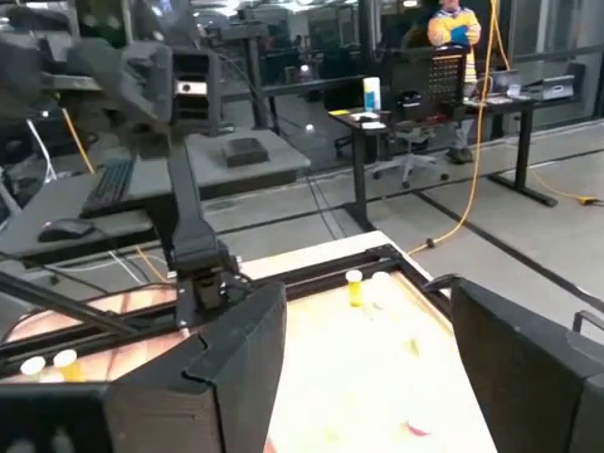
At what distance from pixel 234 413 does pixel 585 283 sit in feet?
8.252

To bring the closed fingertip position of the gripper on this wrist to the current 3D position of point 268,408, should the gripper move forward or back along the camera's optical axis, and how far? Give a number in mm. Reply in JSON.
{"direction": "back", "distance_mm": 22}

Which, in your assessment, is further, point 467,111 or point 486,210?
point 486,210

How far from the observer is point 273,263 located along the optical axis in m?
0.894

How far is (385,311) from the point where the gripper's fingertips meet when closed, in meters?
0.618

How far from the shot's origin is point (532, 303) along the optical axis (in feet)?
6.411

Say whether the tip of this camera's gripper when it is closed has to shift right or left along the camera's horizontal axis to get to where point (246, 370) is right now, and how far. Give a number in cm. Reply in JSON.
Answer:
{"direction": "left", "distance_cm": 2.9}

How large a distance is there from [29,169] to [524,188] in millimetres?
3765

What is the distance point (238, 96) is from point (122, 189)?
2.465m

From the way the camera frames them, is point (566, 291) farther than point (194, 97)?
Yes

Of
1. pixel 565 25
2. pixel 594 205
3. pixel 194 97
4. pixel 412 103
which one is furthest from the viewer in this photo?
pixel 565 25

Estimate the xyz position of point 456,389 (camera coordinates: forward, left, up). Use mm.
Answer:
(530, -207, -219)

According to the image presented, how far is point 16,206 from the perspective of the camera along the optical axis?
93.11 inches

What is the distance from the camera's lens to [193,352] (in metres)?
0.067

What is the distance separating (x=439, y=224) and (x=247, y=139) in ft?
6.551

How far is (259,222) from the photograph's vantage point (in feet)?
10.445

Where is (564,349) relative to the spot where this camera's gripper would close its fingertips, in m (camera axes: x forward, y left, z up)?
(-0.044, -0.024, -0.002)

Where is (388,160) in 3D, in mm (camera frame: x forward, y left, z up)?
(3954, -854, 650)

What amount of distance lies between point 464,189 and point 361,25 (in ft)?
5.704

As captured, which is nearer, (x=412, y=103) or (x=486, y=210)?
(x=412, y=103)

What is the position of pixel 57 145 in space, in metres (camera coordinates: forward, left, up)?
(3.185, 1.819, 0.607)

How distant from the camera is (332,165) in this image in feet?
13.228

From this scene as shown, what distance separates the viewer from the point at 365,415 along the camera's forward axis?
0.513 m

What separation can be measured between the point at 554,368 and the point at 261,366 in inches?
2.01

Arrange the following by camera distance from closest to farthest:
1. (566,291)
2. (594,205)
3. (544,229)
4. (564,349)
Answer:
(564,349), (566,291), (544,229), (594,205)

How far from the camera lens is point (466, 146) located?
4.007m

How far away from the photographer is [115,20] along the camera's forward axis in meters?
0.358
